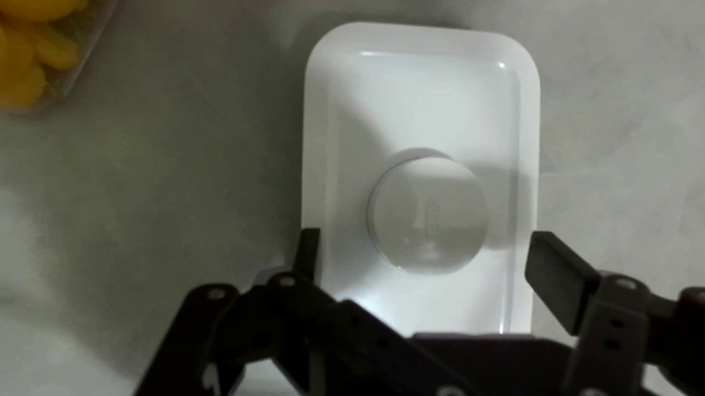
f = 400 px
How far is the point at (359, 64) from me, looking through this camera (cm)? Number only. 17.1
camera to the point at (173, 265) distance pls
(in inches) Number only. 7.5
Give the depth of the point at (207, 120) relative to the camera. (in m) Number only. 0.188
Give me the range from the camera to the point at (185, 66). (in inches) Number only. 7.3
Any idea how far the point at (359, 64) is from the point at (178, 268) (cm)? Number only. 12.5
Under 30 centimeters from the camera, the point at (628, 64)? Yep.
